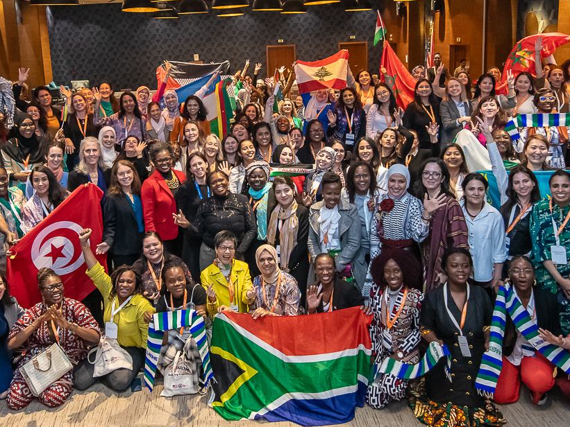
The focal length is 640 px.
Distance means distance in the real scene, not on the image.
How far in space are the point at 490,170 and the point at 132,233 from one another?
9.59ft

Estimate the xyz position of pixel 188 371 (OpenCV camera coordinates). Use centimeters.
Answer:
(-68, 109, 462)

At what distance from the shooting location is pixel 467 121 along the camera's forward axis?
265 inches

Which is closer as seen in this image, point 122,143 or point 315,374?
point 315,374

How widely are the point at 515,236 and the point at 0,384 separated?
374cm

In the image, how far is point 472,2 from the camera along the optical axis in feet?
47.4

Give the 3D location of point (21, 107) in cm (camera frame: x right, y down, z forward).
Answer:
(-370, -150, 873)

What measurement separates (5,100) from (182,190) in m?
3.96

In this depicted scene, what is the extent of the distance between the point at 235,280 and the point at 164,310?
542 mm

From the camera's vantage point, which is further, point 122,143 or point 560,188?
point 122,143

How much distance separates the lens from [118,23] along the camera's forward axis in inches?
858

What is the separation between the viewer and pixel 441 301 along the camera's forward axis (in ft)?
14.3

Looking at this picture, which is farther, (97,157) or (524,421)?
(97,157)

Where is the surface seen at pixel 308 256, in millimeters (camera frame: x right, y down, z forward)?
(170, 299, 4823)

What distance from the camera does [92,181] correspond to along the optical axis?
557 centimetres

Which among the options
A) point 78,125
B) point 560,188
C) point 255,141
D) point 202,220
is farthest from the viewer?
point 78,125

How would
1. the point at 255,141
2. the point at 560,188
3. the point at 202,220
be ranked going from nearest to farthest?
the point at 560,188, the point at 202,220, the point at 255,141

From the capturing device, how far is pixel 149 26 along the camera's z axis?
71.9 feet

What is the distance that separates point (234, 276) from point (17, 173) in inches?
97.9

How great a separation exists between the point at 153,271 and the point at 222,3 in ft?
24.5

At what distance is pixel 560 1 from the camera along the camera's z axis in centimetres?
1115

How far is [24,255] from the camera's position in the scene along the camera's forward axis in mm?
4633

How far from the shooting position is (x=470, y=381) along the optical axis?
14.4 ft
